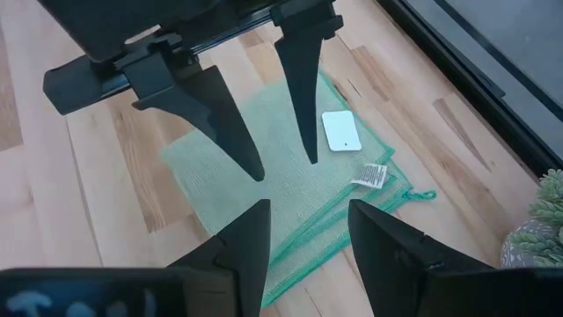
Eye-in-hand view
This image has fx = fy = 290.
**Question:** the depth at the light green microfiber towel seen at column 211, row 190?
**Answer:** 28.9 cm.

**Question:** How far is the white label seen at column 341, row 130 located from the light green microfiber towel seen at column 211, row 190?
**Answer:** 15.9 cm.

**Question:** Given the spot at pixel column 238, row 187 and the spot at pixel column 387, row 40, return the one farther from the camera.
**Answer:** The spot at pixel column 387, row 40.

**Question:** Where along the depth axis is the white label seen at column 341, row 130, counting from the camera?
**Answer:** 33.0 cm.

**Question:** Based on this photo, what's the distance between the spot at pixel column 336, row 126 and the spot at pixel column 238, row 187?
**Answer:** 13.3 cm.

